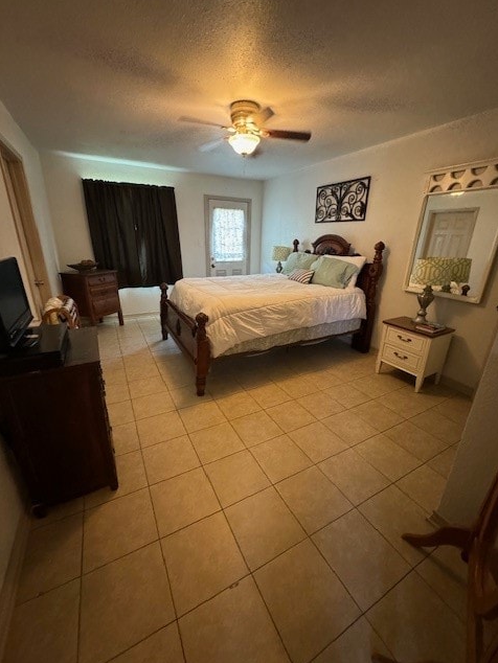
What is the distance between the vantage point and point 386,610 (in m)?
1.10

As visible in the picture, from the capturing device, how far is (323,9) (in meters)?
1.24

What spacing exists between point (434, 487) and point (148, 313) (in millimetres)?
4512

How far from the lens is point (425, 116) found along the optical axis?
2.30 meters

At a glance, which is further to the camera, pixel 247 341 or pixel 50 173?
pixel 50 173

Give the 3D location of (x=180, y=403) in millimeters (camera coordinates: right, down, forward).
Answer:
(-612, 641, 2404)

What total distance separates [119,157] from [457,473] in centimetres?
474

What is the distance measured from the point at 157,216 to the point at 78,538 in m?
4.21

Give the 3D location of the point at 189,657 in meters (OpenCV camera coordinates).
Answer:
(-0.21, 1.17, 0.96)

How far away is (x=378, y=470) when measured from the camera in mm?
1754

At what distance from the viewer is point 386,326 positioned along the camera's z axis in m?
2.77

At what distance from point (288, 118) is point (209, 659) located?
133 inches

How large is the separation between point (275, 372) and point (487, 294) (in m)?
2.05

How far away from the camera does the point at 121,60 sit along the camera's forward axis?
5.33ft

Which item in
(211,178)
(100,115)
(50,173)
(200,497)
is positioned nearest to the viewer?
(200,497)

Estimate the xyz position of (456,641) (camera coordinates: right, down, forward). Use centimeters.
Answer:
(79, 118, 102)

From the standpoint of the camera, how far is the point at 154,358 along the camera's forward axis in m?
3.22

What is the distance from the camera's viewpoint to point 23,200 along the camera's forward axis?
104 inches

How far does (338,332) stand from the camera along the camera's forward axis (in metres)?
3.21

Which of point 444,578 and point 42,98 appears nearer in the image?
point 444,578

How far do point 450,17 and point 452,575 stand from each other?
2.57 metres

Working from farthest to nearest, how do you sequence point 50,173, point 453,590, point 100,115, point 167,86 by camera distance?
point 50,173, point 100,115, point 167,86, point 453,590

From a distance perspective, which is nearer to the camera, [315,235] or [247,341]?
[247,341]
